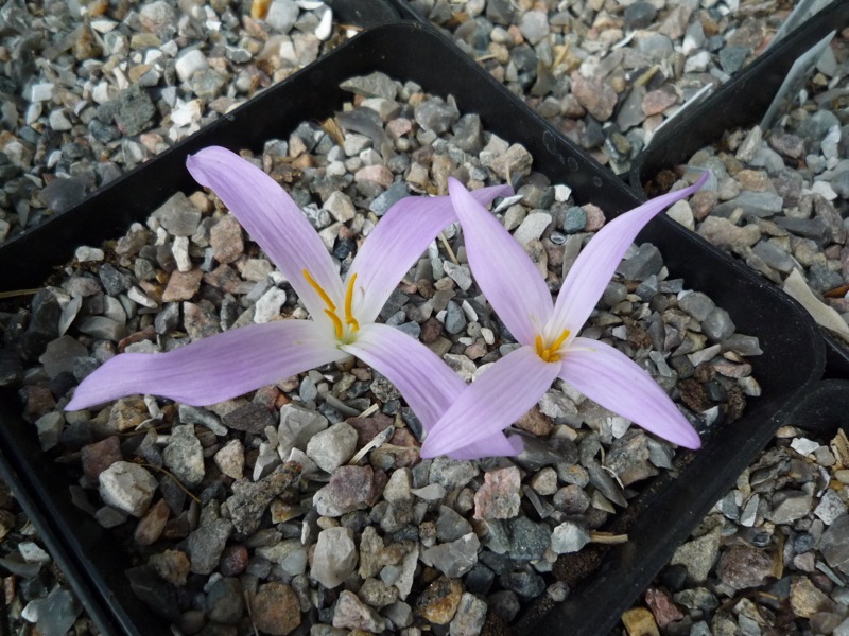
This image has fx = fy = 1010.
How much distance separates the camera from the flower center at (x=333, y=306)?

Estimated at 200 millimeters.

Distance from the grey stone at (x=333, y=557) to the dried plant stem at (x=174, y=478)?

Looks like 38 millimeters.

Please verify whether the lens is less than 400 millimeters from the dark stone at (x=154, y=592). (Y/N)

Y

